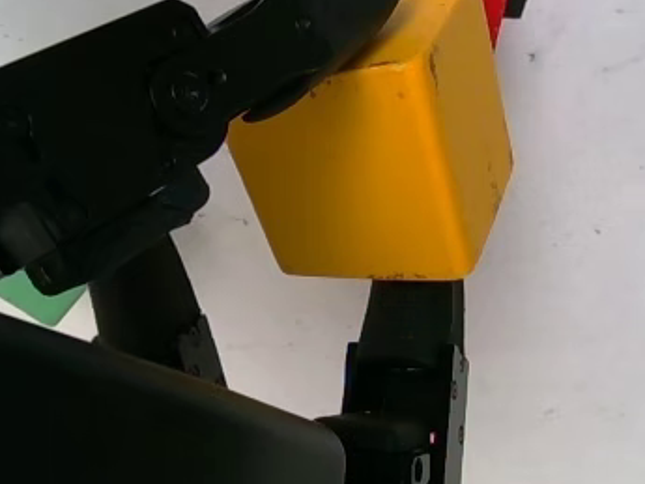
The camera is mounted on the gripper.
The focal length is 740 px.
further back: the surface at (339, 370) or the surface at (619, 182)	the surface at (339, 370)
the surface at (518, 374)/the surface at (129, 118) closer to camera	the surface at (129, 118)
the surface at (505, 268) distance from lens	28.7cm
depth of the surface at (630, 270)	28.7cm
